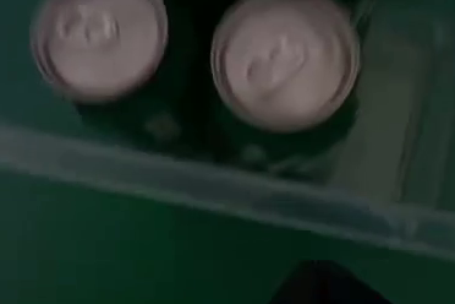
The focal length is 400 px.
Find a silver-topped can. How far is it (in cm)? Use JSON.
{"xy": [98, 38], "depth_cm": 15.5}
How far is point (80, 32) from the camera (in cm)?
15.6
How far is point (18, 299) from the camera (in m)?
0.213
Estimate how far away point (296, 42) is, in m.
0.153
